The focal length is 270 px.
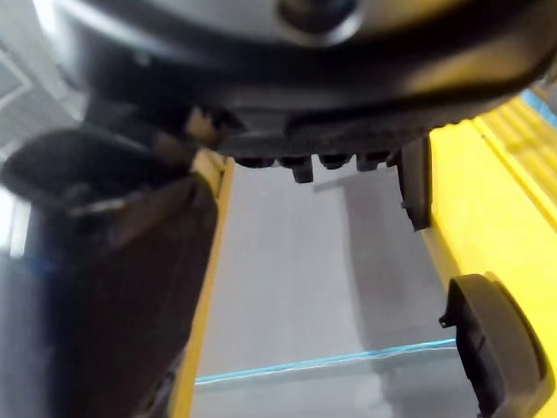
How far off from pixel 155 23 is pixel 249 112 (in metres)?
0.02

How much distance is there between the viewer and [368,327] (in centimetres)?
68.1

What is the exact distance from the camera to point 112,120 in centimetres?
5.6

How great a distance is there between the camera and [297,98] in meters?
0.05

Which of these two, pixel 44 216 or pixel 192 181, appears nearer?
pixel 44 216

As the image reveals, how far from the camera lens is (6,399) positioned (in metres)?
0.04

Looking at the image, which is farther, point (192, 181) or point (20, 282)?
point (192, 181)

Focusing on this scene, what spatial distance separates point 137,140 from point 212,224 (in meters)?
0.02

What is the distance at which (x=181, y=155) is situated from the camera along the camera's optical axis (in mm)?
61

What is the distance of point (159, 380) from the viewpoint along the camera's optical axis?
0.07 m

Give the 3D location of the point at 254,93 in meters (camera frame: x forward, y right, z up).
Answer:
(0.051, -0.004, 0.021)

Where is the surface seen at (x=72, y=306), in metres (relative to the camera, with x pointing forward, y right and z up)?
(0.042, -0.031, -0.015)

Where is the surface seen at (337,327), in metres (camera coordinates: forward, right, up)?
(0.707, 0.154, -0.313)

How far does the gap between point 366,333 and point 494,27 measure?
0.75 metres

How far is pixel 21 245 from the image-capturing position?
0.04 m

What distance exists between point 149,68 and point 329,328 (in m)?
0.76

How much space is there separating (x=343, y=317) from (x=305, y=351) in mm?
132

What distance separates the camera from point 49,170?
0.04 metres

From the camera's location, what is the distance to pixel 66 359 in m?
0.04

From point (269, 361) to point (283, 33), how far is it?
810 millimetres
